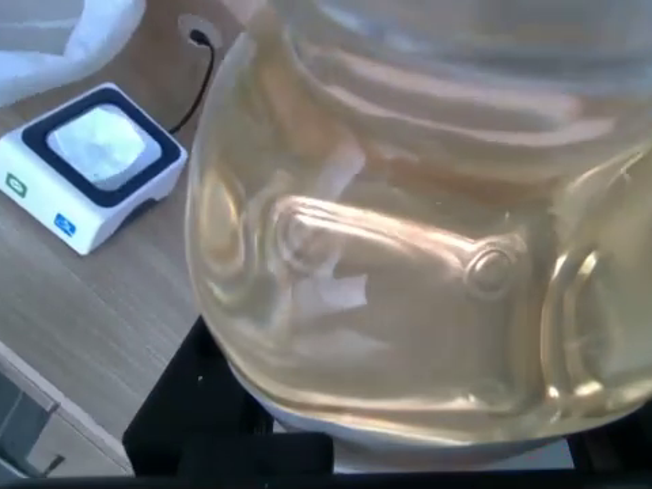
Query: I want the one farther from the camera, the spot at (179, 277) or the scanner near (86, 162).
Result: the spot at (179, 277)
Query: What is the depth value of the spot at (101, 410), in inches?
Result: 14.1in
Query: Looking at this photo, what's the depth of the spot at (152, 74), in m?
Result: 0.526m
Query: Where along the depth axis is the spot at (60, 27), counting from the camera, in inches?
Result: 18.5in
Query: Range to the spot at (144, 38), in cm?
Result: 54.2cm
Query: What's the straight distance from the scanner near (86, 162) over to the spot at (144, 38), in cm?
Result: 24.6cm
